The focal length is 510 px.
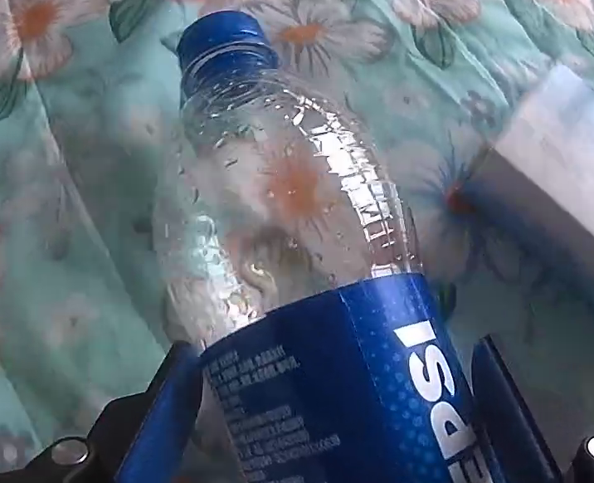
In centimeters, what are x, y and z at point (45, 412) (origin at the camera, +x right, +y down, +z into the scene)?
(-7.9, 5.3, 13.9)

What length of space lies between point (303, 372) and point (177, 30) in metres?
0.16

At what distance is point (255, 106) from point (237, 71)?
2.0cm

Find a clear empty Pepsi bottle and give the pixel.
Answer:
(331, 309)

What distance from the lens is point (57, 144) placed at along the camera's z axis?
17.3 centimetres

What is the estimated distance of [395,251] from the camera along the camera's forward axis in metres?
0.11

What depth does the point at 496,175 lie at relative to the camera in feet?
0.53

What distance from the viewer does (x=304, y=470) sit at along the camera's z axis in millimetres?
91

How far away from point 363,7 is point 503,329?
154mm

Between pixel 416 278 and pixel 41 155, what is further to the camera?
pixel 41 155

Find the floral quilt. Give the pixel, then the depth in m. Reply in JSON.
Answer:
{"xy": [15, 145], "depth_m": 0.171}

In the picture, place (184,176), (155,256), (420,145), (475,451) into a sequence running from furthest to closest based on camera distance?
1. (420,145)
2. (155,256)
3. (184,176)
4. (475,451)

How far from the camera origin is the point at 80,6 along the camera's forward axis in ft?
0.65

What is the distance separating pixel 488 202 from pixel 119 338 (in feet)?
0.44

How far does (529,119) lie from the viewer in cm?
16.8

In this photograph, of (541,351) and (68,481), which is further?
(541,351)

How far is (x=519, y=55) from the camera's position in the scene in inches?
8.82

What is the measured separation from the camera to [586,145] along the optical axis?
16.7 cm

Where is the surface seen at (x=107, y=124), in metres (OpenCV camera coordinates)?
(-0.071, -0.042, 0.176)
